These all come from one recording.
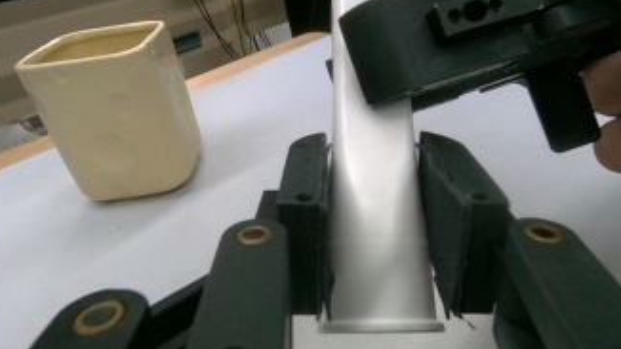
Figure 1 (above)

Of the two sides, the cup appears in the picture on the left.
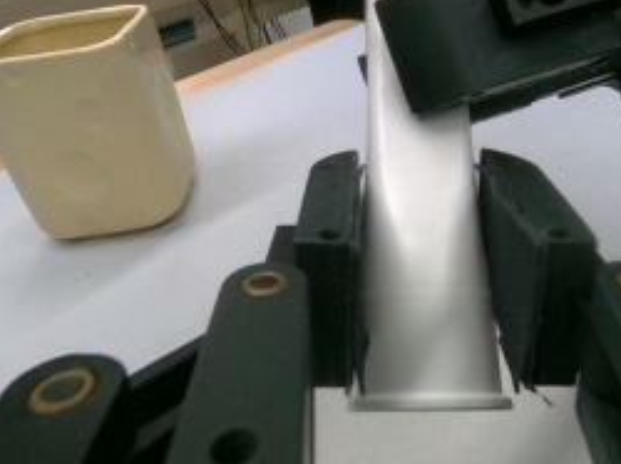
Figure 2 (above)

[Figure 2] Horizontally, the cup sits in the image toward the left.
